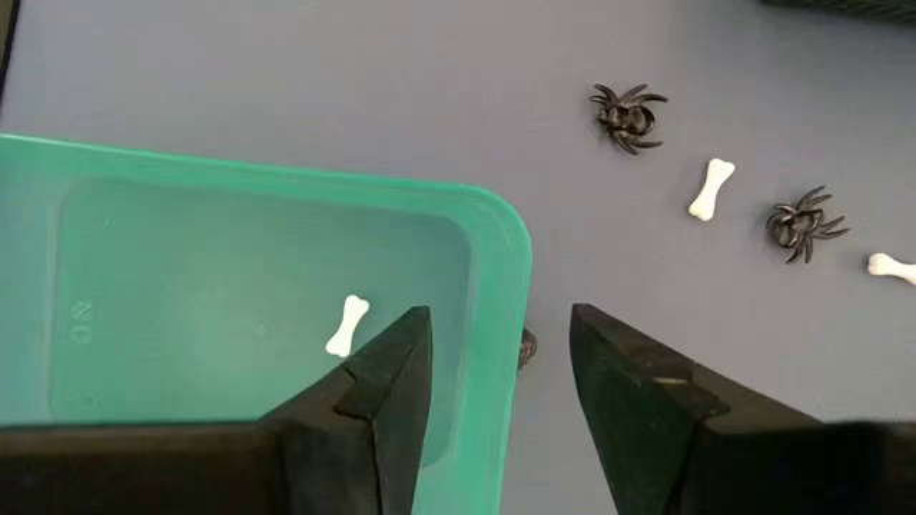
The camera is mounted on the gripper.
[request] Taking the small white bone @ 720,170 as the fixed target, in which direction, right or left, must the teal bin @ 186,262 travel within the frame?
[reply] Right.
[request] Which way — right or left — should the gripper move to back off from the dark spider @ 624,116?
[reply] Left.
[request] As seen in this image, should the gripper go down or up to get clear of the dark spider?
[reply] Down.
